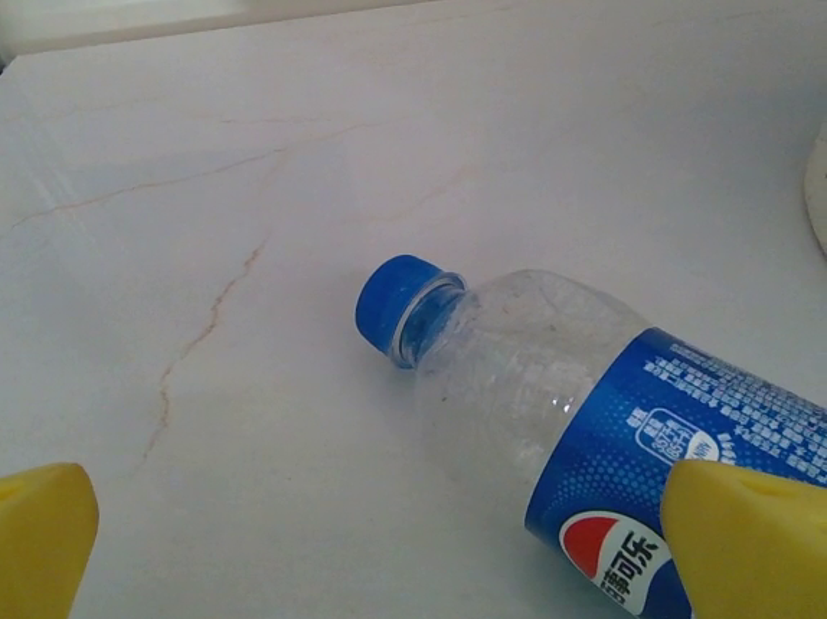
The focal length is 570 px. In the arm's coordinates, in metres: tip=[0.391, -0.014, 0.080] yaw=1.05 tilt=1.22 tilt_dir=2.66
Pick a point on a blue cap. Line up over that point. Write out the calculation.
Blue cap: at (395, 305)
Where the gripper would land: (403, 604)
Error right in the image ≈ 0.003 m
Error up in the image ≈ 0.063 m
Image right, in the arm's axes = (cos(yaw), sin(yaw)) = (cos(1.05), sin(1.05)) = (0.498, 0.867)
Image up, in the arm's axes = (-sin(yaw), cos(yaw)) = (-0.867, 0.498)
Move = error right * image right + error up * image up = 0.003 * (0.498, 0.867) + 0.063 * (-0.867, 0.498) = (-0.053, 0.034) m
New position = tip + move = (0.391, -0.014) + (-0.053, 0.034) = (0.338, 0.020) m
Distance to move = sqrt((-0.053)^2 + 0.034^2) = 0.063 m
Lined up before the move (within 0.02 m)? 0.063 >= 0.02, so no
